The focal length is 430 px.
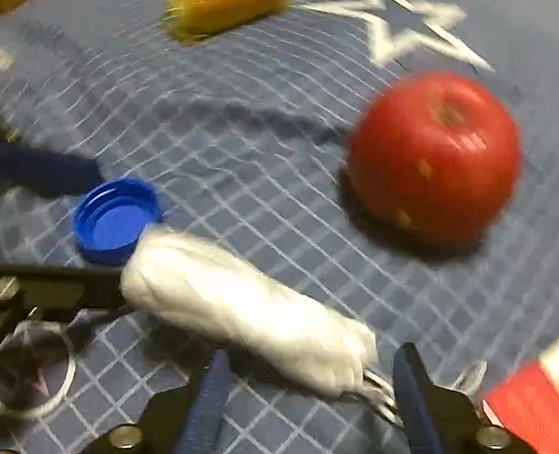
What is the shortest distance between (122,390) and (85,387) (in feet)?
0.053

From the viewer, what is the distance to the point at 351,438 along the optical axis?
0.138 metres

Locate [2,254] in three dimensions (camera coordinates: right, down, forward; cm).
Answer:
(-13.5, 1.1, 17.8)

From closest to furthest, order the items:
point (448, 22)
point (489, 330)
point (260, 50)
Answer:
point (489, 330)
point (260, 50)
point (448, 22)

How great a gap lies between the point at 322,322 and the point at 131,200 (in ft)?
0.371

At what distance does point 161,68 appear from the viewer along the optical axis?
0.266m

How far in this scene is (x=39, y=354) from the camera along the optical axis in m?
0.154

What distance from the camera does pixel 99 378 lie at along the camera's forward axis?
15.0 cm

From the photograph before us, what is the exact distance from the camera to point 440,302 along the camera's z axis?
17.9 cm

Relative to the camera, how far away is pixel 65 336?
161 mm

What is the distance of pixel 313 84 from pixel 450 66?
11.4 centimetres

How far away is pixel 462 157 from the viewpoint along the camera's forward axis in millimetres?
169

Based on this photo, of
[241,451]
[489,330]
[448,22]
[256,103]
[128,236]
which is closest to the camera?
[241,451]

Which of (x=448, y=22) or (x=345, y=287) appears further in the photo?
(x=448, y=22)

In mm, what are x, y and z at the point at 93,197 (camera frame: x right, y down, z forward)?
(-91, -15, 197)

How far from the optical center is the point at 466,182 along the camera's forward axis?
171 millimetres

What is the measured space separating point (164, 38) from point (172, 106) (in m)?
0.094

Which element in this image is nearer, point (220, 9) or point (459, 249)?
point (459, 249)

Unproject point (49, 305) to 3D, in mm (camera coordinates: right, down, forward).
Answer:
(-82, 26, 135)

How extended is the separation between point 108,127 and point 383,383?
19.6cm

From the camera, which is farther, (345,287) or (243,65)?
(243,65)

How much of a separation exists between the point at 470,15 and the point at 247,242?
0.322 m

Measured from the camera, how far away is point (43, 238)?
7.31 inches
